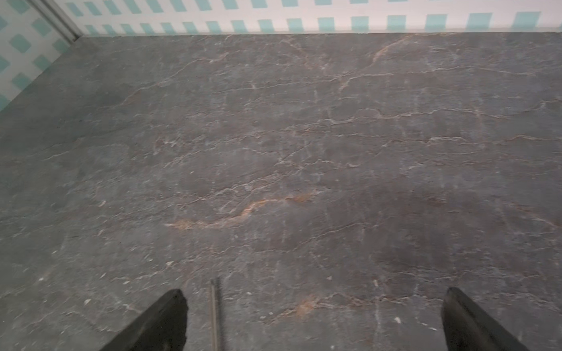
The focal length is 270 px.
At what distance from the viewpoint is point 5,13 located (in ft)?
2.059

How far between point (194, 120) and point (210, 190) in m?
0.124

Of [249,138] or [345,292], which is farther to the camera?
[249,138]

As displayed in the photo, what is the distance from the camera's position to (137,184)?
0.379 meters

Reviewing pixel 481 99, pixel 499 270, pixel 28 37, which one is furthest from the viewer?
pixel 28 37

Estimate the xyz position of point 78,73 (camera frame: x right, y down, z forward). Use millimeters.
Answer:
(-396, -193, 581)

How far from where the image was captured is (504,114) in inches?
10.52

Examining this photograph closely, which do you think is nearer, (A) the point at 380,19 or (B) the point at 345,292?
(B) the point at 345,292

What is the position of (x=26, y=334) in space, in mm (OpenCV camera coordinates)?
(-250, 147, 318)

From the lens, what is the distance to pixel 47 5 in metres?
0.662

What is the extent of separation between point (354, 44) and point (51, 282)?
472 millimetres

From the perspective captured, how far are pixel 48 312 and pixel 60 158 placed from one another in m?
0.225

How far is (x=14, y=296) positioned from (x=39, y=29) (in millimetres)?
617

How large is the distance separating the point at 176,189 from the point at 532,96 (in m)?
0.430

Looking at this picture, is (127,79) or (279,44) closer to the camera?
(279,44)

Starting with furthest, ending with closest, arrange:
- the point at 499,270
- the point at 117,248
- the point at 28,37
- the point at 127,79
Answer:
the point at 28,37, the point at 127,79, the point at 117,248, the point at 499,270

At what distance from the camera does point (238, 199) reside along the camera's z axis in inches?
12.60

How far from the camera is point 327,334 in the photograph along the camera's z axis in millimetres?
229

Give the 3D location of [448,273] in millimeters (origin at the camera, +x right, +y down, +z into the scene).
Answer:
(143, 78, 219)

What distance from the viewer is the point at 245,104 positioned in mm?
396

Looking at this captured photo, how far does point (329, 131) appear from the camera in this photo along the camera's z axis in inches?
12.90

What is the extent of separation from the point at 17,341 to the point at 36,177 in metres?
0.222

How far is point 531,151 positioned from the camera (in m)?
0.241
